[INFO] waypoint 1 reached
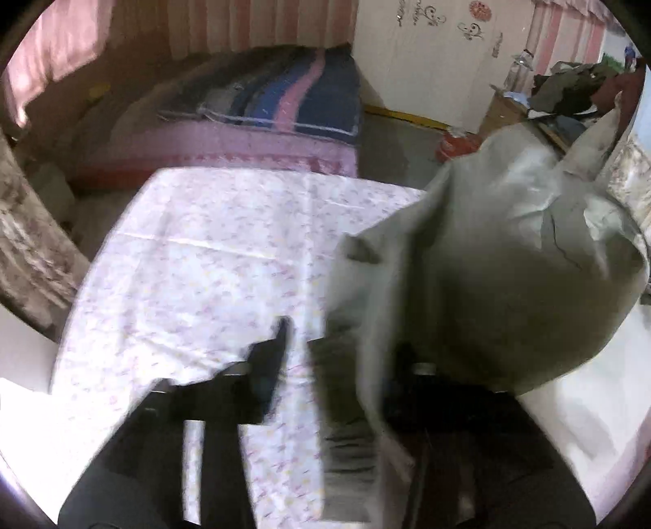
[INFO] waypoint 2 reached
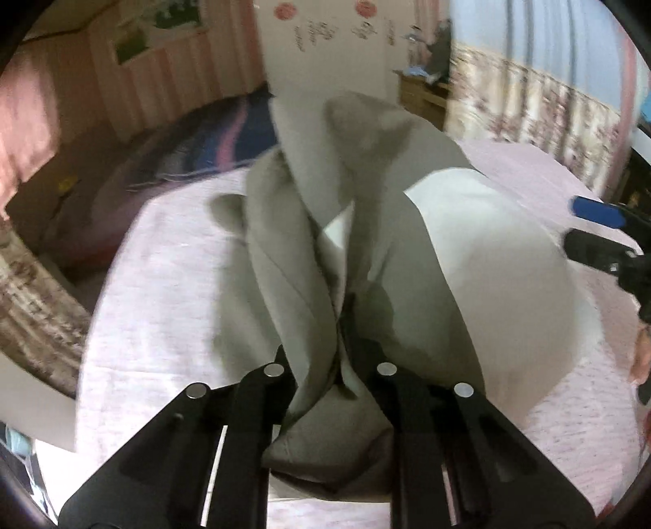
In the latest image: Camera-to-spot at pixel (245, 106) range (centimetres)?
173.9 cm
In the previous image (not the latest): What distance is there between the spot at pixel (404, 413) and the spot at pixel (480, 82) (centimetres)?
260.1 cm
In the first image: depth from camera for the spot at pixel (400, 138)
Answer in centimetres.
176.4 cm
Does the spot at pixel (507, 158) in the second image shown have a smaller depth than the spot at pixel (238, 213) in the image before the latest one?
No
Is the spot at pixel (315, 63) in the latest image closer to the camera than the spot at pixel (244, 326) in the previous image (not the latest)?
No
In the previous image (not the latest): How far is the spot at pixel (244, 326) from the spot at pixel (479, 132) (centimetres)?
211.9 cm
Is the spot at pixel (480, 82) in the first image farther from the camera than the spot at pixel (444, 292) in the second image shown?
Yes
